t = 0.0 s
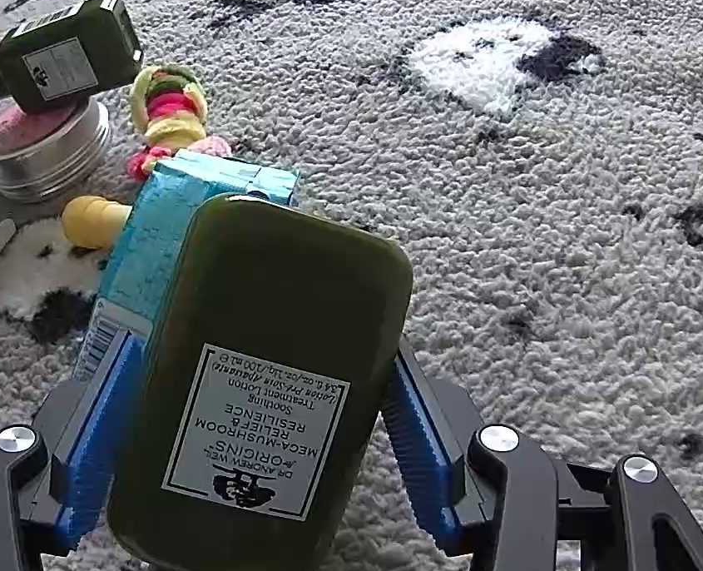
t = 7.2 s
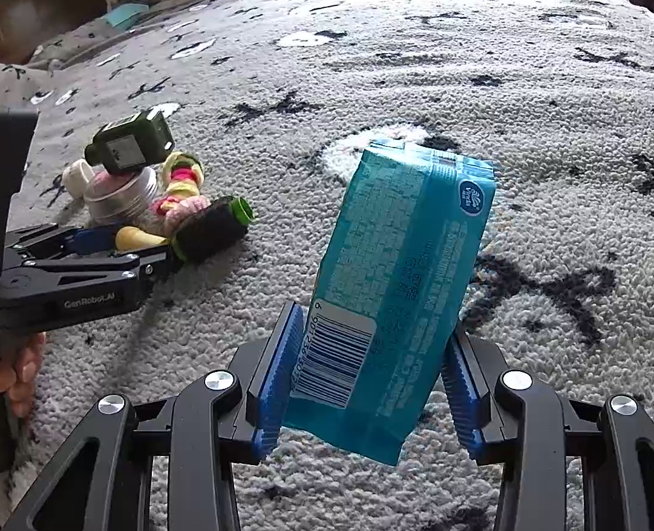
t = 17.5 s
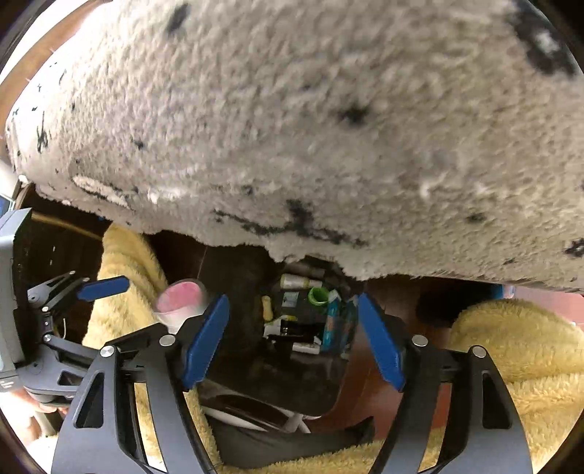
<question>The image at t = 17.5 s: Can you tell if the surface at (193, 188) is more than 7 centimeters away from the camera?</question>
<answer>Yes.</answer>
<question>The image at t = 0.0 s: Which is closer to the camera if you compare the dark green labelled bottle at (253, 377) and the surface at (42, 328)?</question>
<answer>Comparing the dark green labelled bottle at (253, 377) with the surface at (42, 328), the nearer to the camera is the dark green labelled bottle at (253, 377).</answer>
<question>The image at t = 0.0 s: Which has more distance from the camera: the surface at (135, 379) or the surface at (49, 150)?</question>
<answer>Of the surface at (49, 150) and the surface at (135, 379), the one sitting further away is the surface at (49, 150).</answer>
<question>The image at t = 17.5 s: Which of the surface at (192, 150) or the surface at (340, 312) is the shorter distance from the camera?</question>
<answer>Of the surface at (192, 150) and the surface at (340, 312), the lower depth value goes to the surface at (192, 150).</answer>
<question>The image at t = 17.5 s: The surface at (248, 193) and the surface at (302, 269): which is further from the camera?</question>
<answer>Measured from the camera, the farther of the surface at (248, 193) and the surface at (302, 269) is the surface at (302, 269).</answer>
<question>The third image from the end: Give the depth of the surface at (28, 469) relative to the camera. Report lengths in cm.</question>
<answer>The camera sees the surface at (28, 469) at a depth of 6.6 centimeters.</answer>
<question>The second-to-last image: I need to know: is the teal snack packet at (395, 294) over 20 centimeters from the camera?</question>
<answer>No.</answer>
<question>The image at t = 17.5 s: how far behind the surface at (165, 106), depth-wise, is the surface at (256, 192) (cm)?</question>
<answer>Relative to the camera, the surface at (256, 192) is deeper than the surface at (165, 106) by 4.1 centimeters.</answer>
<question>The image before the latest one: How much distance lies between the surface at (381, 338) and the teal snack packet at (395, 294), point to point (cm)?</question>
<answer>The estimated distance from the teal snack packet at (395, 294) to the surface at (381, 338) is 1.2 centimeters.</answer>
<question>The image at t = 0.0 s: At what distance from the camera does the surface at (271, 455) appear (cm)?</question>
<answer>The camera depth at the surface at (271, 455) is 9.4 centimeters.</answer>
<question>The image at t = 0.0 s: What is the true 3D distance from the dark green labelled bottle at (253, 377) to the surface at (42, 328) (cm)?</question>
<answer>In the real scene, the dark green labelled bottle at (253, 377) and the surface at (42, 328) are separated by 11.6 centimeters, point to point.</answer>
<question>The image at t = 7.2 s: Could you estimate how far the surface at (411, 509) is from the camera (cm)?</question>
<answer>Looking through the camera, the surface at (411, 509) is about 11.5 centimeters away.</answer>
